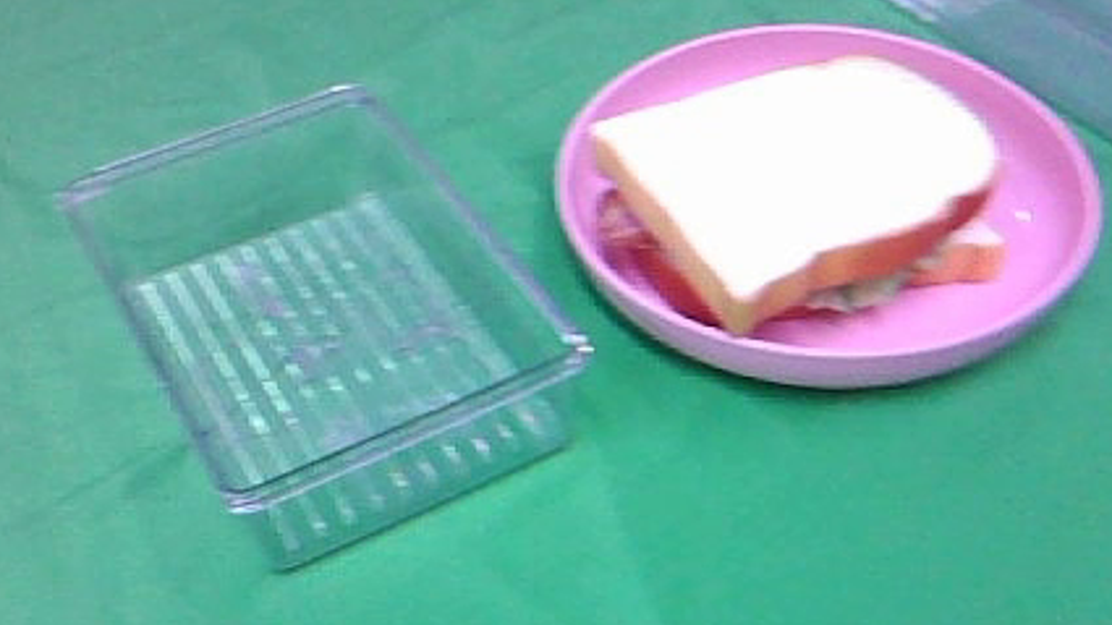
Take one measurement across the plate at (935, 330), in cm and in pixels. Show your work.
True size: about 20.8 cm
Opposite edges: (558, 205), (1100, 205)
Size in the image = 1100 - 558 = 542 px
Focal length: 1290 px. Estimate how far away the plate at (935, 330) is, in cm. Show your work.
Depth = focal length * true size / size in the image = 1290 * 20.8 / 542 = 49.5 cm
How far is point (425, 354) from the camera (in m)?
0.50
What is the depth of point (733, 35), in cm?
57.8
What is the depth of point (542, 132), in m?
0.60
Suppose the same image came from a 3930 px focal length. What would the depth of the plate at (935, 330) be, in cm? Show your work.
Depth = focal length * true size / size in the image = 3930 * 20.8 / 542 = 150.8 cm
